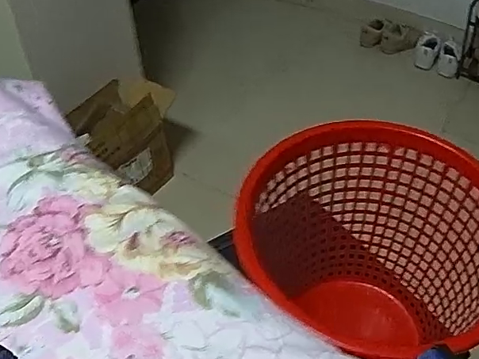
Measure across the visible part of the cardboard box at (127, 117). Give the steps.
Real span ≈ 27.4 cm
Edge pixels: (99, 89), (172, 163)
Span in the image = sqrt((172 - 99)^2 + (163 - 89)^2) = 104 px
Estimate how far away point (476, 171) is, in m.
0.337
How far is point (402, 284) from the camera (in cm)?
46.3
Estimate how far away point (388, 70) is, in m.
1.621
